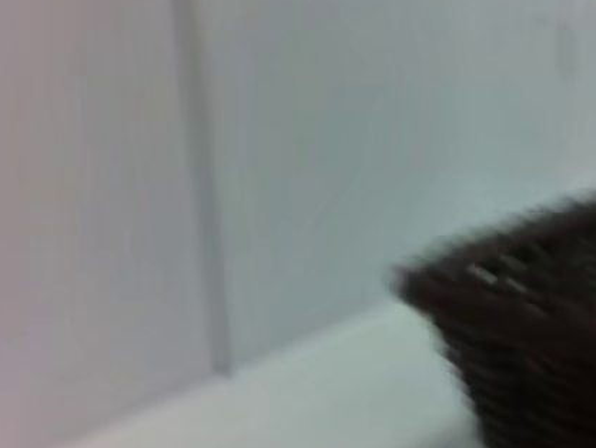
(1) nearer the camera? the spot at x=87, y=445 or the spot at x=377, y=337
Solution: spot at x=87, y=445
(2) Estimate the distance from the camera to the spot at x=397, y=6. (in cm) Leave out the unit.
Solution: 57.3
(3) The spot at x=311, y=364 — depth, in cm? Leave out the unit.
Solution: 55.2
